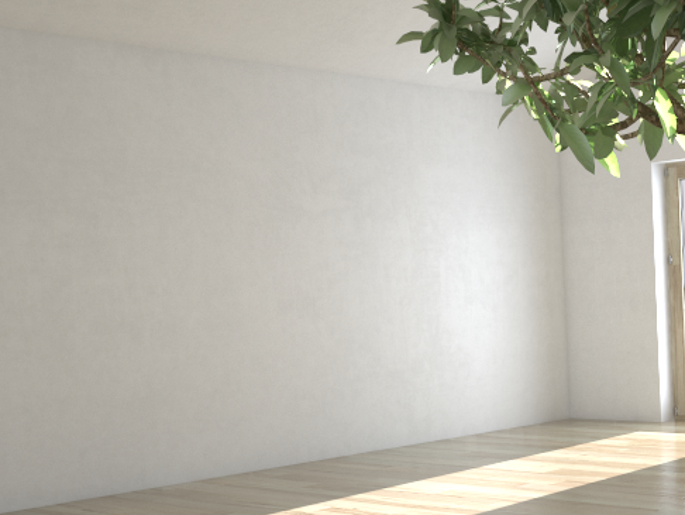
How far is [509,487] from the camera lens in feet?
23.5

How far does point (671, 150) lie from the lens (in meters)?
9.98

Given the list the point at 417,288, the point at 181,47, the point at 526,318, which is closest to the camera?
the point at 181,47

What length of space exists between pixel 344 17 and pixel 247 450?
2.97 metres

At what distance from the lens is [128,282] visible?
26.7 ft

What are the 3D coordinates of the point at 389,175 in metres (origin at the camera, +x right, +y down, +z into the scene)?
(0.36, -0.61, 9.59)

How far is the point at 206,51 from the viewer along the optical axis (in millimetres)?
8558

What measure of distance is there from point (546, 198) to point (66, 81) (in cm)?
439

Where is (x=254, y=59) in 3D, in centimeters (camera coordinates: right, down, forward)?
(-57, -132, 883)

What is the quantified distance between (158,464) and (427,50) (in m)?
6.67

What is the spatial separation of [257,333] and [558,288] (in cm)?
322

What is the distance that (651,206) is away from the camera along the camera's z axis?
33.3 ft

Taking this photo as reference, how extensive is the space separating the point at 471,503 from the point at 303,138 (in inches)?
131

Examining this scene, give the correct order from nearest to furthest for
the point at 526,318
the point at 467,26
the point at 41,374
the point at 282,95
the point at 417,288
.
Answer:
the point at 467,26
the point at 41,374
the point at 282,95
the point at 417,288
the point at 526,318

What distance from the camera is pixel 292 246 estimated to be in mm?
8962

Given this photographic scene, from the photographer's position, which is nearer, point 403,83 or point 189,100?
point 189,100

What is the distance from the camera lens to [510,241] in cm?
1043

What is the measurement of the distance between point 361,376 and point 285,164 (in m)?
1.63

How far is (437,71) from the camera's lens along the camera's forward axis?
383 inches

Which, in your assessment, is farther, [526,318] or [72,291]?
[526,318]

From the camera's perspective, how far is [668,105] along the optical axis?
1.63 metres

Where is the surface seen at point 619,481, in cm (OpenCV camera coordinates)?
(160, 130, 709)

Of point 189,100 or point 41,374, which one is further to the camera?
point 189,100
